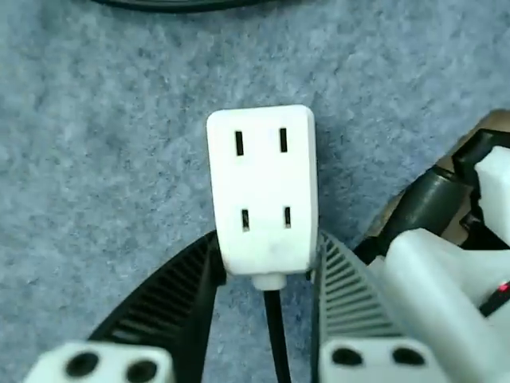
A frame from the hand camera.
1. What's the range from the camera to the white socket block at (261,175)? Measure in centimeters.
11.4 centimeters
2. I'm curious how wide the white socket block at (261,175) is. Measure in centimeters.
3.4 centimeters
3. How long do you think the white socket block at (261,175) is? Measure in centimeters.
6.2 centimeters
